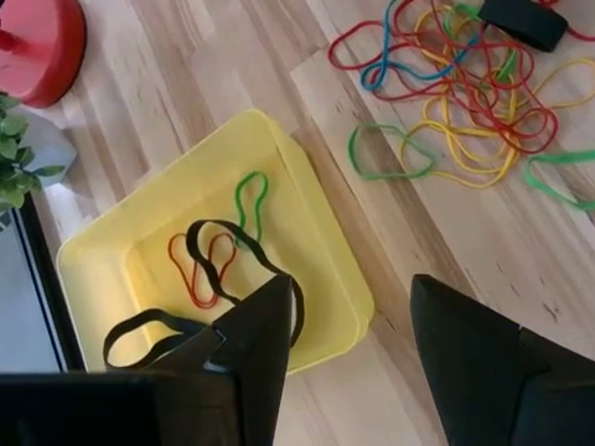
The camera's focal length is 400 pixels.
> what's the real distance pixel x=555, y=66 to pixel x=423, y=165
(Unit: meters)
0.109
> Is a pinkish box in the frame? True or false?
false
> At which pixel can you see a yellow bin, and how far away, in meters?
x=109, y=268, 0.431 metres
